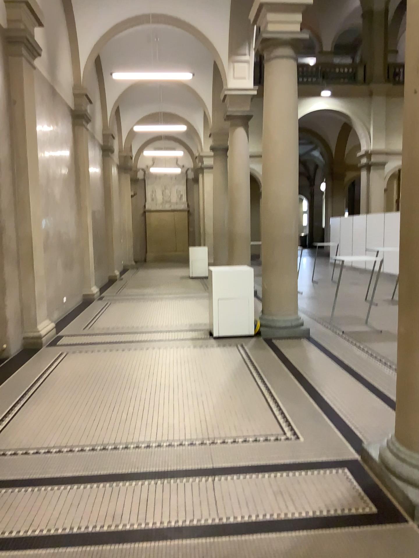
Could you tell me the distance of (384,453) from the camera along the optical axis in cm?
283

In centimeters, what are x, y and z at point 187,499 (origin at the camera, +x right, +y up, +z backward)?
(-12, -131, -269)

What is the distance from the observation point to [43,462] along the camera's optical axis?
3.16m

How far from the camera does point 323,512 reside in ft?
8.28

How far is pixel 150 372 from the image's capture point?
4.96 metres

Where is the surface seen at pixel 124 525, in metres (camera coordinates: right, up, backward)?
(-0.45, -1.34, -2.46)

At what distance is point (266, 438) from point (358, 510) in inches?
39.2

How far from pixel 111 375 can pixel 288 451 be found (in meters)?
2.30

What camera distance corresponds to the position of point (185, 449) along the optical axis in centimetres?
329

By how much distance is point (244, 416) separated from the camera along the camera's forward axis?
3.83 meters

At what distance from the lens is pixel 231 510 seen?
2.58 m

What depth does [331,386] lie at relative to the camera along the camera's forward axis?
4.46m

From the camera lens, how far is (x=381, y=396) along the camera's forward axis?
4.20m

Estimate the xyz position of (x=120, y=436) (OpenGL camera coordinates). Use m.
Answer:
(-0.67, -1.24, -3.53)

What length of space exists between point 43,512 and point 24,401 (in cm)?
180
